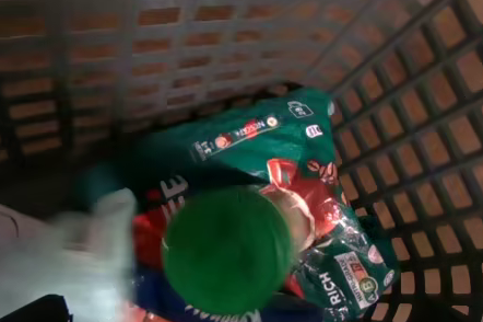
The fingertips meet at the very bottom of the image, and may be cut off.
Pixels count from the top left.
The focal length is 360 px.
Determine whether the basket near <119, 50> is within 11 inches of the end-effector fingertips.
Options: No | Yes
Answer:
Yes
